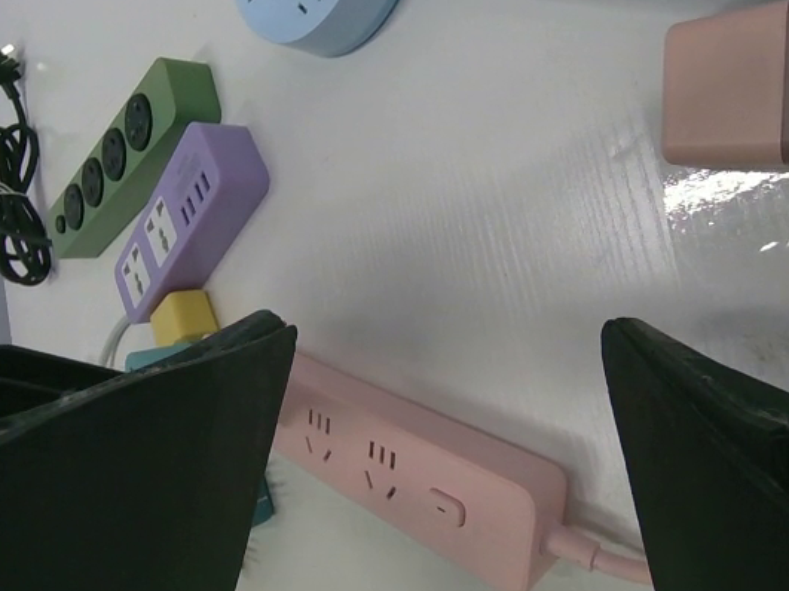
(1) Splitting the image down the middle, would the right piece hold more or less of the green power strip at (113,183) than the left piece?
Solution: Less.
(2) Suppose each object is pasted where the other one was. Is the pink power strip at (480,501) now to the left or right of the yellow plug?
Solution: Left.
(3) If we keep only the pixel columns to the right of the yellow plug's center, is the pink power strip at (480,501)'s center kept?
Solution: Yes.
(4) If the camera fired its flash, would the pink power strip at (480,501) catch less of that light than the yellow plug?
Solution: No.
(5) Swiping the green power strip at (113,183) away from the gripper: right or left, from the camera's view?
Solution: Left.
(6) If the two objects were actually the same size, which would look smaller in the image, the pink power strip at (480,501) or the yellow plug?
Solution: The yellow plug.
